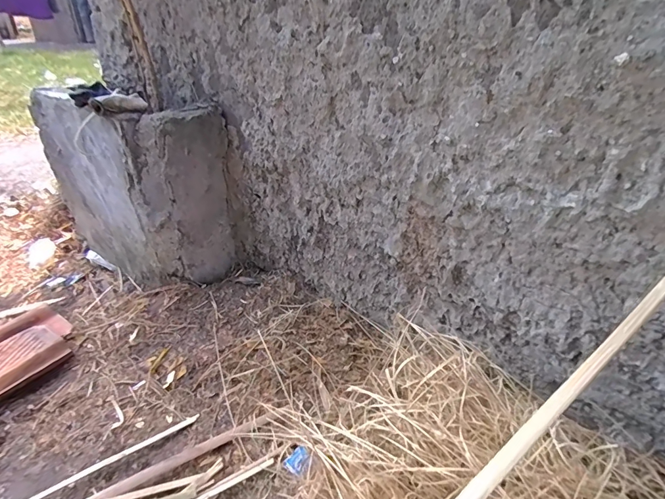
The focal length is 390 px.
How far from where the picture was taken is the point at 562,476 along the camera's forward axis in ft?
2.283

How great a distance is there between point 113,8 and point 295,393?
1339 mm

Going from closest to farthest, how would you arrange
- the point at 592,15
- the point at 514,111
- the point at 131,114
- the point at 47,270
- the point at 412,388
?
the point at 592,15, the point at 514,111, the point at 412,388, the point at 131,114, the point at 47,270

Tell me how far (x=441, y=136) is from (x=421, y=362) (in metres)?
0.535

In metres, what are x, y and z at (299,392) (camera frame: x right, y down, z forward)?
(-0.087, 0.377, 1.016)

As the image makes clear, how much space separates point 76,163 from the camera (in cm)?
127.0

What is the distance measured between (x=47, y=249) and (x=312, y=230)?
1.154 meters

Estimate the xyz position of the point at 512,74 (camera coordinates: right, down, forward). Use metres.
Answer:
(0.322, -0.314, 0.701)

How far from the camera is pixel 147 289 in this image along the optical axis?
4.318 feet

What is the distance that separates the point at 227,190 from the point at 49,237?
0.930 metres

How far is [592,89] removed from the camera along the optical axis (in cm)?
64.1

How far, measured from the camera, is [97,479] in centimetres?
85.4

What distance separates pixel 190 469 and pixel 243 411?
16.7 cm

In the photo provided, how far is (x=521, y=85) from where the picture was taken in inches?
27.53

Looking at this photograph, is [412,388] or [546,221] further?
[412,388]

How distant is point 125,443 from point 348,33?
1.074 m

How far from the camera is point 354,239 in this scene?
1089 millimetres

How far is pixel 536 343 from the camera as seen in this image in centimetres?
87.3

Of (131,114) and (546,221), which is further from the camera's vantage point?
(131,114)

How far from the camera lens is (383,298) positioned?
1101 millimetres

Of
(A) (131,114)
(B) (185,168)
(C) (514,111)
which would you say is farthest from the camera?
(B) (185,168)

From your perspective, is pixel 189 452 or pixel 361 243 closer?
pixel 189 452

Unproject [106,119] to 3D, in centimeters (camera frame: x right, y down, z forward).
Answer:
(-61.3, -35.2, 105.6)
